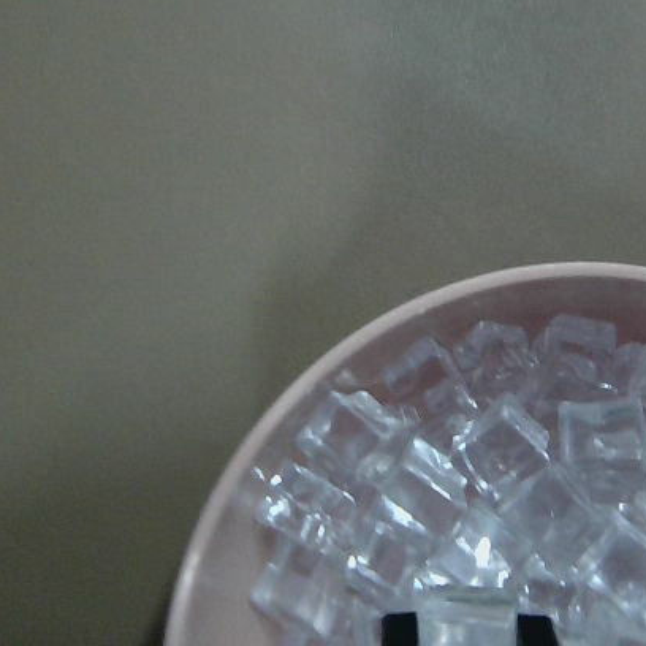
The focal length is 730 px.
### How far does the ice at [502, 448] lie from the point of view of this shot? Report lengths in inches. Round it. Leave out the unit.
9

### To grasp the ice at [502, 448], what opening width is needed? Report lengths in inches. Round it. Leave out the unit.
1

